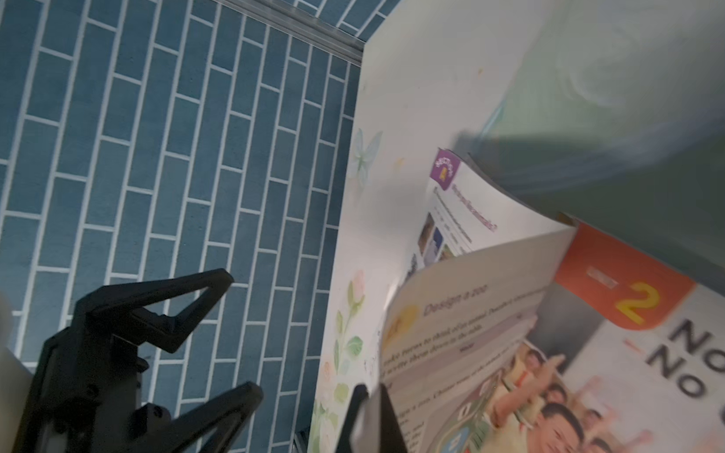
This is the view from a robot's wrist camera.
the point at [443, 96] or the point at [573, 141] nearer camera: The point at [573, 141].
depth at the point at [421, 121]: 34.8cm.
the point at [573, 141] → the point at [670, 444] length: 15.1cm.
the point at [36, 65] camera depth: 40.2cm.
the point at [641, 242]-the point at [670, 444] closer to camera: The point at [670, 444].
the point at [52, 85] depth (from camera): 40.9cm.
